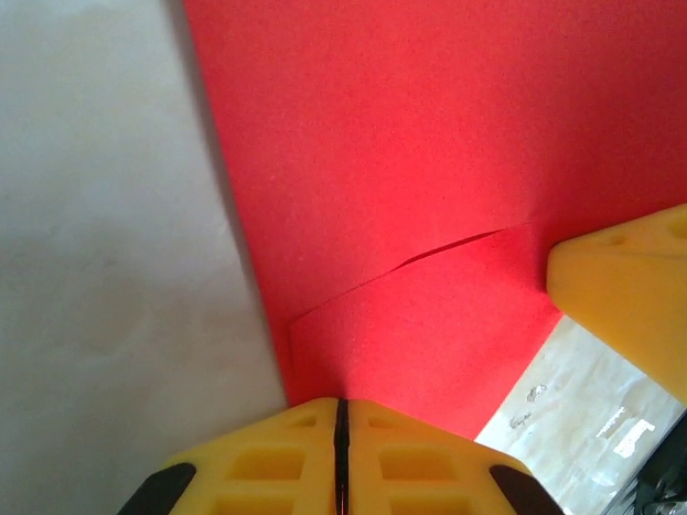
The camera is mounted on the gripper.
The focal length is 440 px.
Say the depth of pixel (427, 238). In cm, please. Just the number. 9.2
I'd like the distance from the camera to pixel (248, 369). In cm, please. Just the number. 7.8
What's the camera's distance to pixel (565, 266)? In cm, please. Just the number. 10.3
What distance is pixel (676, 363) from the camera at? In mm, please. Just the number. 84
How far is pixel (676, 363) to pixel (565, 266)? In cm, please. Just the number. 2.9
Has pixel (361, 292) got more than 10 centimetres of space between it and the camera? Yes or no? No.
